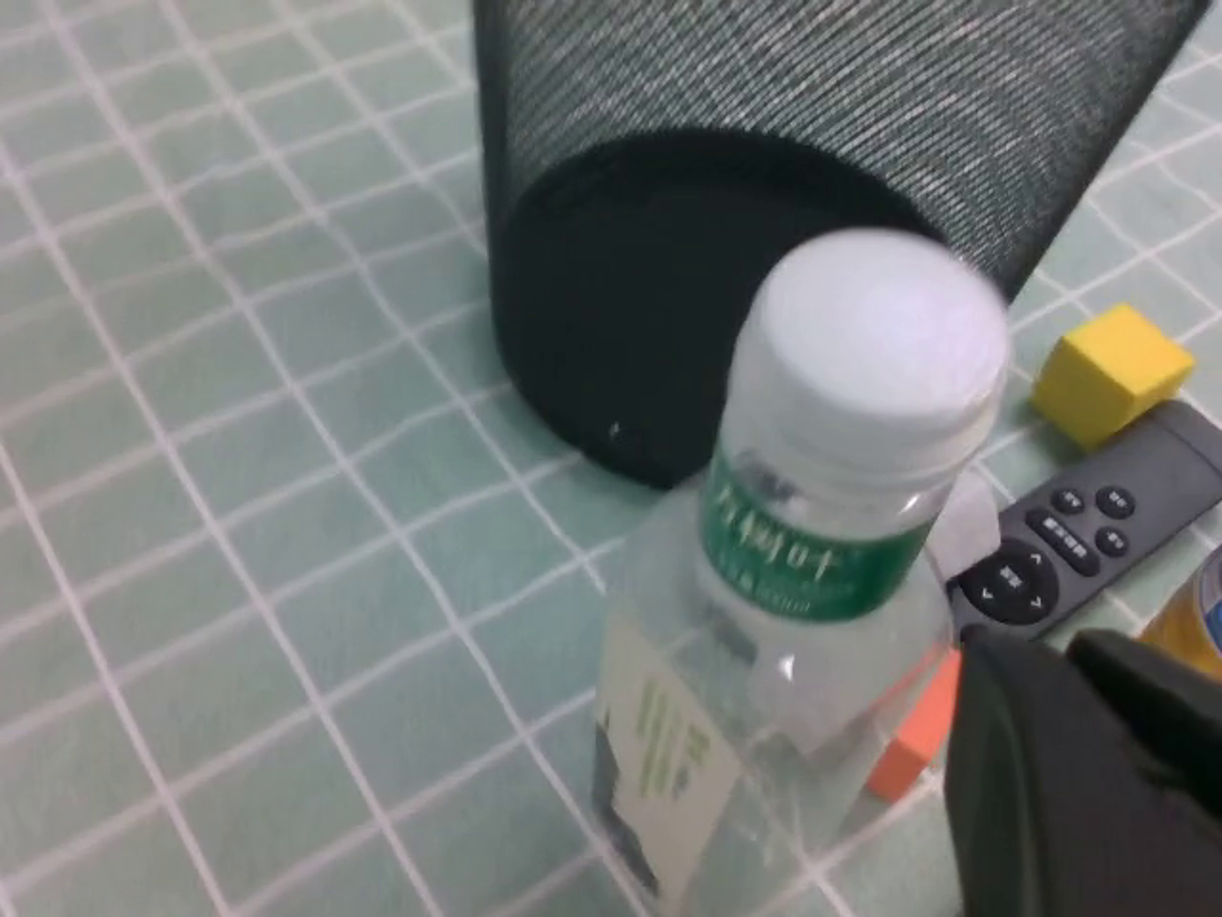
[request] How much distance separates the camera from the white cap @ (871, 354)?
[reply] 16.0 cm
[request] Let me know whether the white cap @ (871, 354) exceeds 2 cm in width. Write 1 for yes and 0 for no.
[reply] 1
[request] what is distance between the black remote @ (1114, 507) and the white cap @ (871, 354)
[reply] 25.4 cm
